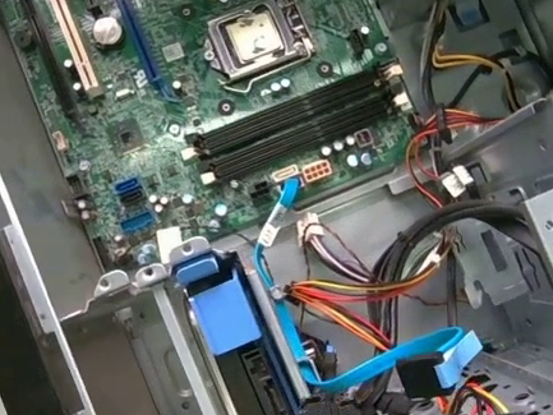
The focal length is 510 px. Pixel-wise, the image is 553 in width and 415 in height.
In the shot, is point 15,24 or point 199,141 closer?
point 199,141

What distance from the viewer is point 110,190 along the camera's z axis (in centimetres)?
35.1

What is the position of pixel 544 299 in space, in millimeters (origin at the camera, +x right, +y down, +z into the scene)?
(159, 55, 291)

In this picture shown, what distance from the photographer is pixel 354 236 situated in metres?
0.363

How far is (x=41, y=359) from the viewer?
0.612ft

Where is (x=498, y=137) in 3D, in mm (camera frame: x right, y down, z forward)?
(121, -38, 271)

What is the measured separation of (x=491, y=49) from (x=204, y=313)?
0.303 metres

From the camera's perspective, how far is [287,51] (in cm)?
36.1

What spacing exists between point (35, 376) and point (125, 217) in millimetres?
173

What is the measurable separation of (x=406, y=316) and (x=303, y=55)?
0.656 ft

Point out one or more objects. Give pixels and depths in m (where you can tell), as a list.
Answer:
- blue data cable [388, 363]
- disk [268, 384]: 0.207 m

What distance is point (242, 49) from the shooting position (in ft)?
1.182

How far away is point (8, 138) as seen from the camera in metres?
0.283

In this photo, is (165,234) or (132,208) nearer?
(165,234)

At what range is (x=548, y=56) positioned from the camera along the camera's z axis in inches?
14.47

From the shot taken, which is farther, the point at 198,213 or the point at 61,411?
the point at 198,213

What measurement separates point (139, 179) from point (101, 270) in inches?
2.64

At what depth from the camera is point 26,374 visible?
0.608 ft
